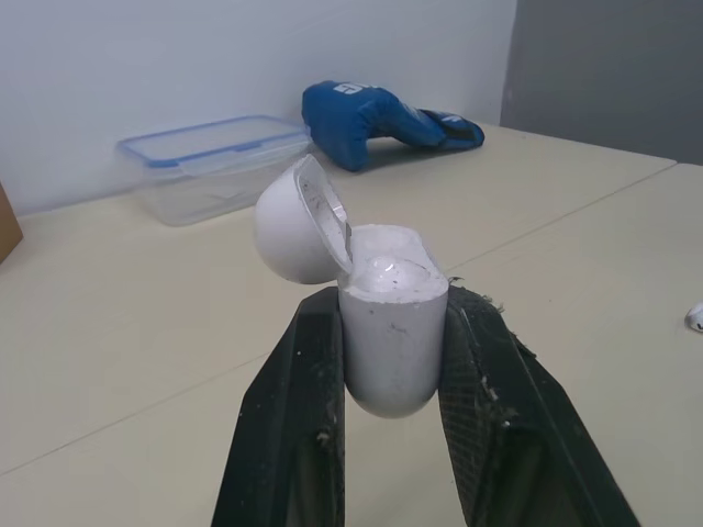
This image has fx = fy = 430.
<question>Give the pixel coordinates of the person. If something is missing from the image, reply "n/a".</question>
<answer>n/a</answer>
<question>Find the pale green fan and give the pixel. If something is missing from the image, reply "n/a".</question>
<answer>n/a</answer>
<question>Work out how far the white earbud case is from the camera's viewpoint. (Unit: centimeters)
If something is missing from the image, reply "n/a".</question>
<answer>~7.4 centimeters</answer>
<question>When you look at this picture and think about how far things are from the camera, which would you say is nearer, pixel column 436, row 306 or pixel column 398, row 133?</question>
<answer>Pixel column 436, row 306</answer>
